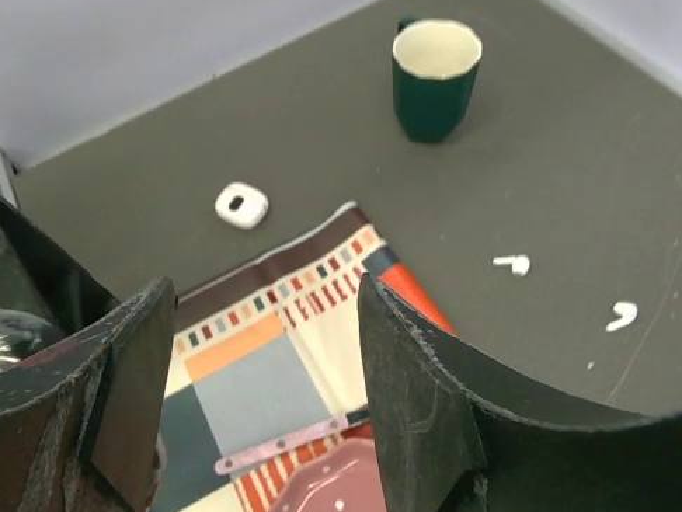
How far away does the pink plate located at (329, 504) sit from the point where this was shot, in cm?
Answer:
42.1cm
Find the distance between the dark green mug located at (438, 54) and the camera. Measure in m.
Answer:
0.557m
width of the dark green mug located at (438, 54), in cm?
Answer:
7.7cm
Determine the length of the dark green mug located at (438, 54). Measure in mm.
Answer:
126mm
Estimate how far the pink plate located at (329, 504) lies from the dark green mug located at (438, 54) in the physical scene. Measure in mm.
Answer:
428mm
